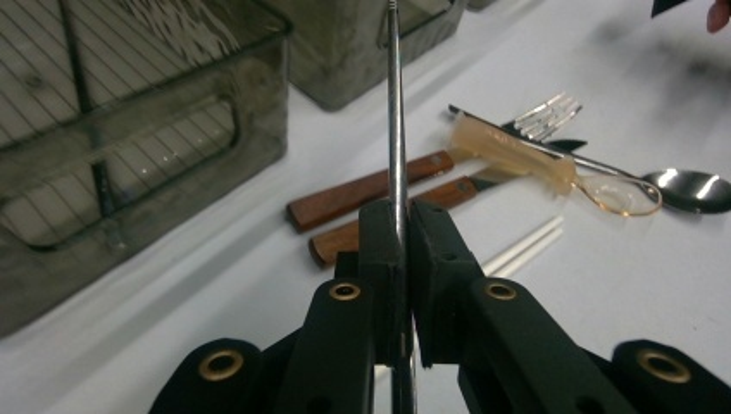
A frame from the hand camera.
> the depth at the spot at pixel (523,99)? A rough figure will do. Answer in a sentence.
Measured from the camera, the spot at pixel (523,99) is 273 mm away.
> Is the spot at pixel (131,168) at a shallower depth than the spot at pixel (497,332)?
nope
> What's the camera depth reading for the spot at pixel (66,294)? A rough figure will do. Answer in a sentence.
The spot at pixel (66,294) appears at a camera distance of 148 mm.
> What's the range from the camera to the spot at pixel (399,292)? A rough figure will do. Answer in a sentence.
Relative to the camera, the spot at pixel (399,292) sits at a depth of 85 mm.
